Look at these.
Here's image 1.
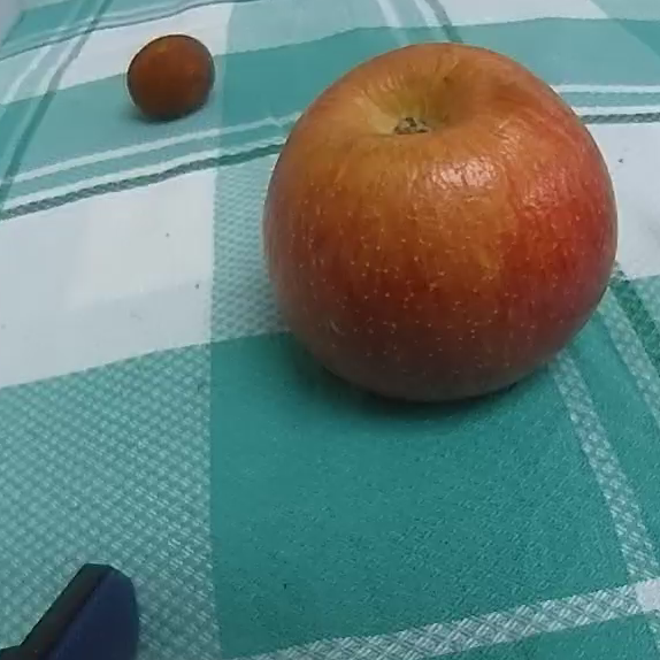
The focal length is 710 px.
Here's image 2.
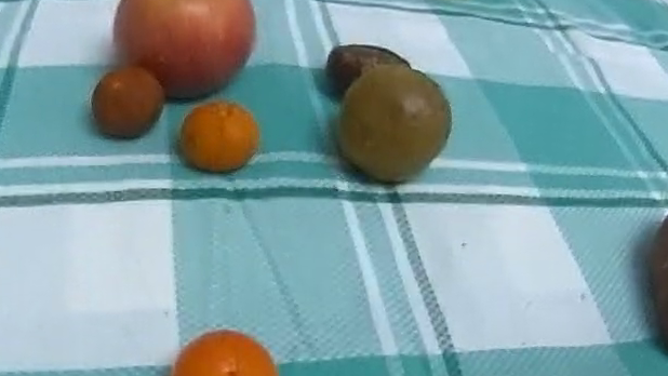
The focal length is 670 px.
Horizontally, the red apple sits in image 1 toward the right.
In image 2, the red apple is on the left.
